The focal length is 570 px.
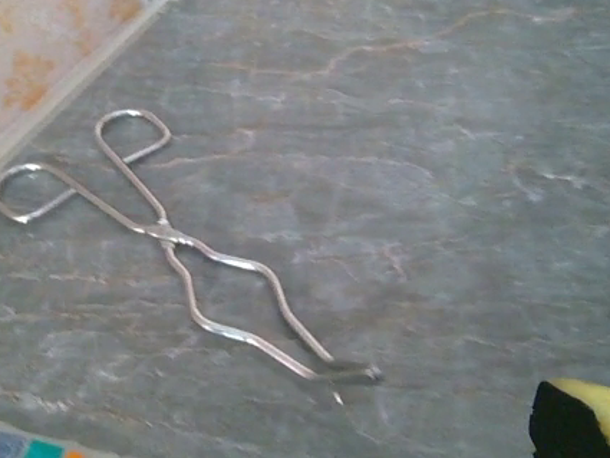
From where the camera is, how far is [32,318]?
241mm

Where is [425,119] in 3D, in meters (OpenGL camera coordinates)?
(0.069, 0.064, -0.335)

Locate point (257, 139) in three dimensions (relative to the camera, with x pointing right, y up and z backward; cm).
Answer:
(-2.7, 5.1, -32.2)

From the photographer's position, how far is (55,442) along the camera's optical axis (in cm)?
20.5

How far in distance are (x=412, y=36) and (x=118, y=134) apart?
21.2 centimetres

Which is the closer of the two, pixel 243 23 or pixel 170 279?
pixel 170 279

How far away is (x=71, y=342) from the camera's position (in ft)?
0.769

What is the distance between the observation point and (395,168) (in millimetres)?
307

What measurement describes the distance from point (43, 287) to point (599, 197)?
272mm

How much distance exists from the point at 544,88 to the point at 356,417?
24.3cm

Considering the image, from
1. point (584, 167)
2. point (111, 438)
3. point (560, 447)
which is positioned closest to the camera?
point (560, 447)

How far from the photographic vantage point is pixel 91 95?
0.351 m

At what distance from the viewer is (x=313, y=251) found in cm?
26.9

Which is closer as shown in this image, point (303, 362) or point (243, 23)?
point (303, 362)

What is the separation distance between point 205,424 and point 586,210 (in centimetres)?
20.6

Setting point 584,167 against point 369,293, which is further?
point 584,167

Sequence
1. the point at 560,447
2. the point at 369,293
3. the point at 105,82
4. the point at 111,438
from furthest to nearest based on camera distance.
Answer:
the point at 105,82 > the point at 369,293 > the point at 111,438 > the point at 560,447

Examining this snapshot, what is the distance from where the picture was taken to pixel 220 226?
27.8 centimetres

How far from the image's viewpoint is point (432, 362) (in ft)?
0.766

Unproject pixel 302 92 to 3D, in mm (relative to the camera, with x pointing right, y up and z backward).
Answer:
(-2, 85, -352)

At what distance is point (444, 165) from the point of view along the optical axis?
30.9cm

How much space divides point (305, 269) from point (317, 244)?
0.016 m
